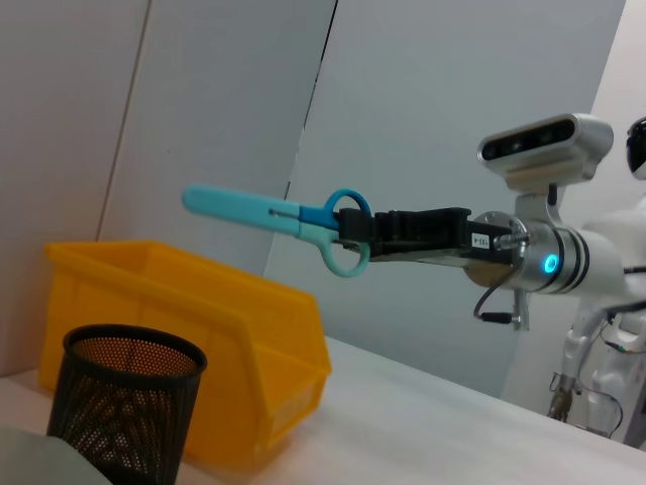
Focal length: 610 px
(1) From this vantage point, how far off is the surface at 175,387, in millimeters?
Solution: Roughly 338 millimeters.
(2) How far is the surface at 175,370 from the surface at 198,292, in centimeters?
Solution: Roughly 19.6 centimeters.
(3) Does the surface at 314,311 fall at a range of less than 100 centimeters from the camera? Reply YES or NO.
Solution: YES.
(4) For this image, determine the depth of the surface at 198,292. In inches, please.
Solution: Roughly 23.0 inches.
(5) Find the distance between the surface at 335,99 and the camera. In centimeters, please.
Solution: Roughly 92.2 centimeters.
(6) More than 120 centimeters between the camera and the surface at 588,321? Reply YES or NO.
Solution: YES.
